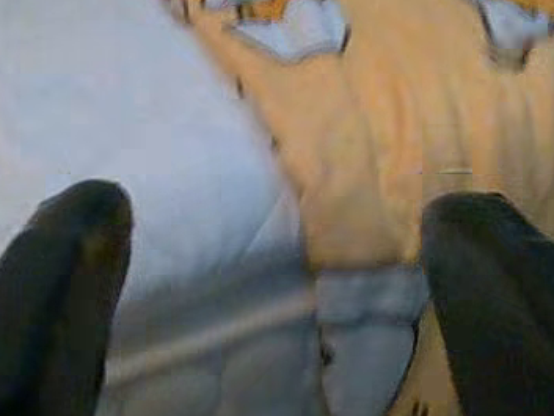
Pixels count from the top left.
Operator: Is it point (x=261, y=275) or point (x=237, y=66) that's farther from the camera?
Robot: point (x=237, y=66)
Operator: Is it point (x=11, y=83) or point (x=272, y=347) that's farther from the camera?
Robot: point (x=11, y=83)
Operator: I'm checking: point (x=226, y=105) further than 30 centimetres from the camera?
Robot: Yes
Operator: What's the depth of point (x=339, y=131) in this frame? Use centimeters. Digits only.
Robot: 49.0
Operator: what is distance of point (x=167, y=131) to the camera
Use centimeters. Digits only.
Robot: 49.1
